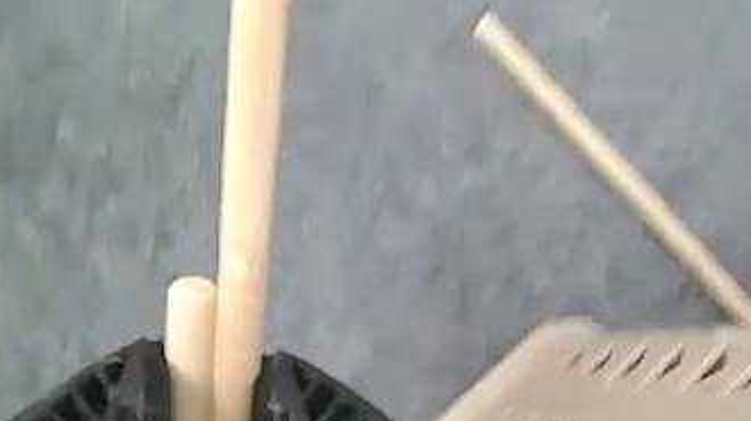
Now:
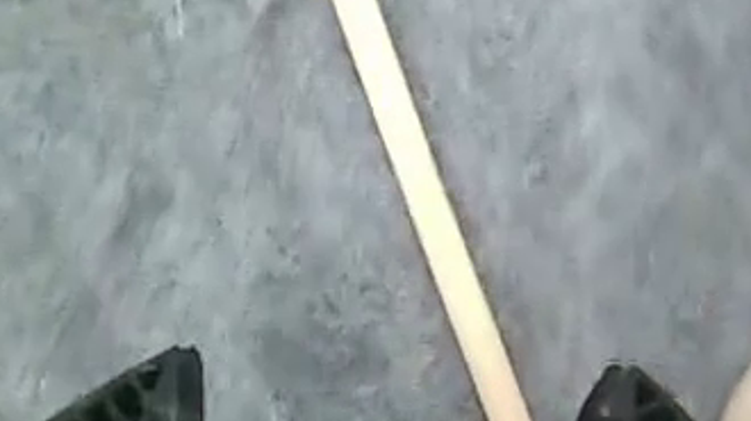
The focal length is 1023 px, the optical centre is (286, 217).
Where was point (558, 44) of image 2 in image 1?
[313, 255]
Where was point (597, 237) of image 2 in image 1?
[343, 359]
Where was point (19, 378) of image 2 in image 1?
out of view
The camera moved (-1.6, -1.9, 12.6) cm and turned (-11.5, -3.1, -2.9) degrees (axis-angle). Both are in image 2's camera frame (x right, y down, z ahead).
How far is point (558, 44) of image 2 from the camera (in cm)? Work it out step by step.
In image 1: (313, 255)
Lens distortion: small
Without the rotation = (313, 255) rotated by (11.5, 3.1, 2.9) degrees = (373, 51)
Parallax in x = 373 - 558 = -185 px
Pixels from centre = 373 - 286 = 87 px
Depth = (focal length * move right - pixels from centre * move ahead) / parallax = (1023 * (-1.6) - 87 * 12.6) / (-185) = (-1636.8 - 1096.2) / (-185) = -2733 / (-185) = 14.8 cm
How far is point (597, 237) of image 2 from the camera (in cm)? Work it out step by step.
In image 1: (343, 359)
Lens distortion: small
Without the rotation = (343, 359) rotated by (11.5, 3.1, 2.9) degrees = (396, 157)
Parallax in x = 396 - 597 = -201 px
Pixels from centre = 396 - 286 = 110 px
Depth = (focal length * move right - pixels from centre * move ahead) / parallax = (1023 * (-1.6) - 110 * 12.6) / (-201) = (-1636.8 - 1386) / (-201) = -3022.8 / (-201) = 15.0 cm
